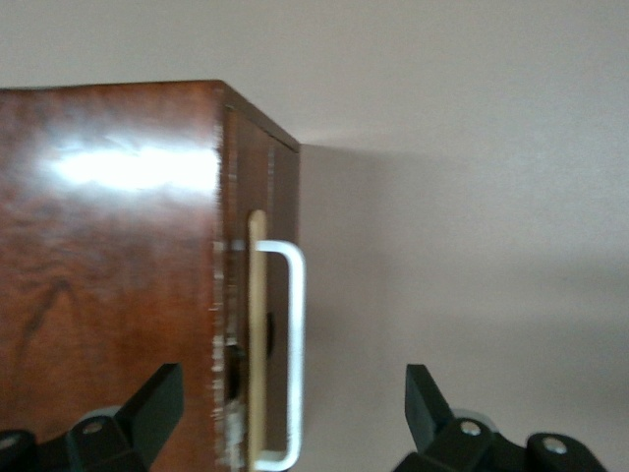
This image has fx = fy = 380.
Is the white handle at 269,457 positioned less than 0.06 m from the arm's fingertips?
no
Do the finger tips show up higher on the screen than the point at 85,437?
yes
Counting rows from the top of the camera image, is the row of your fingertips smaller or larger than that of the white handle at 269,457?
smaller
